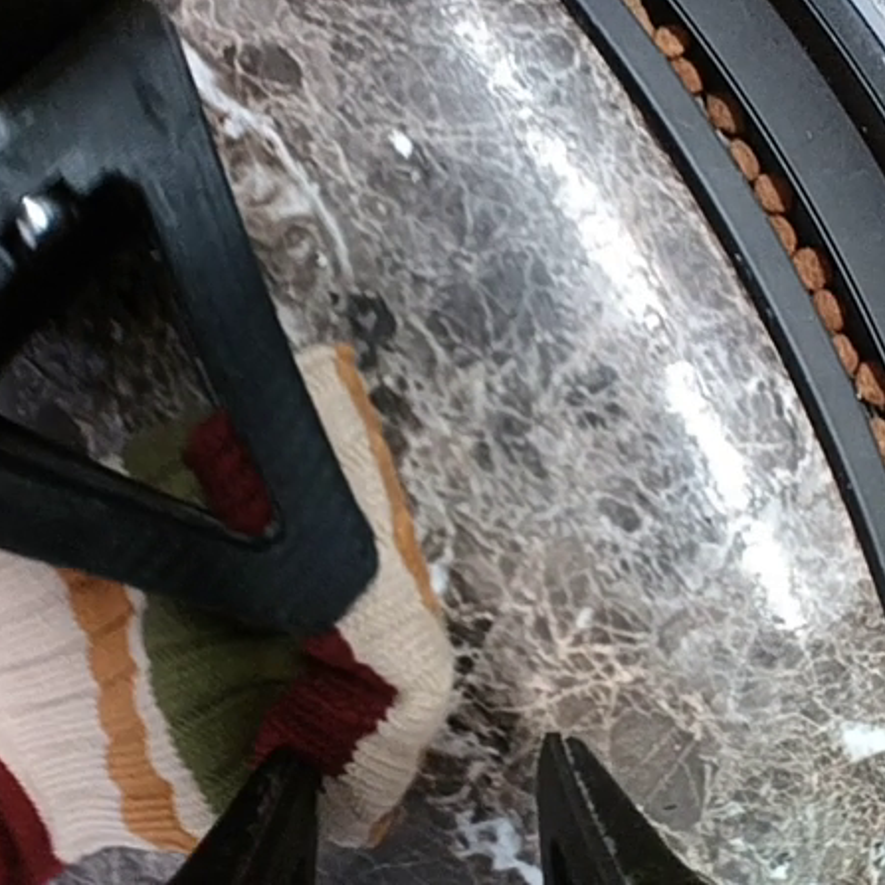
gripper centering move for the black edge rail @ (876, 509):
Right: 8.2 cm / up: 2.9 cm.
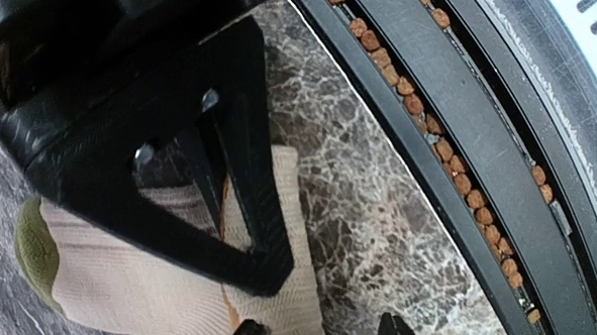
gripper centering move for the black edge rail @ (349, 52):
Right: 1.0 cm / up: 6.9 cm.
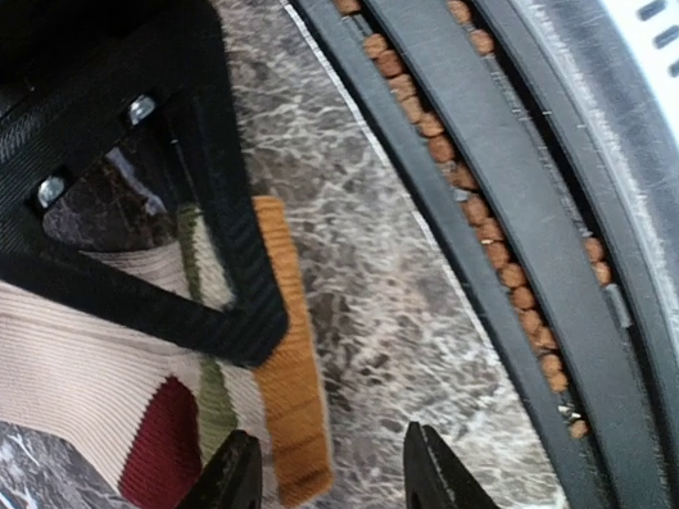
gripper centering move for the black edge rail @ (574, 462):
Right: 8.7 cm / down: 4.3 cm.
